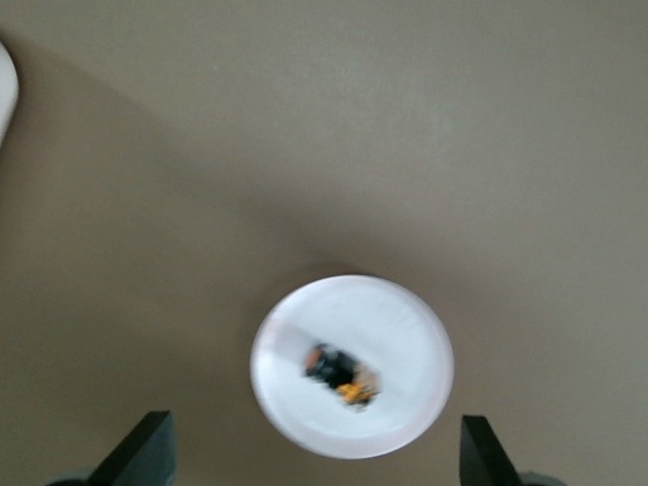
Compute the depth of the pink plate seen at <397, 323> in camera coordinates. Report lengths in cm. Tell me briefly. Close to 46.3 centimeters.
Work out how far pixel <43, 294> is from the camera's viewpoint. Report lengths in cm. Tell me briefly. It's about 49.6 centimeters away.
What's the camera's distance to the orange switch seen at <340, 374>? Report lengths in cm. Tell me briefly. 44.2 centimeters.
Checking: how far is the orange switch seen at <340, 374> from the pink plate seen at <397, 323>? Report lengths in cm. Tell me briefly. That's roughly 7.2 centimeters.
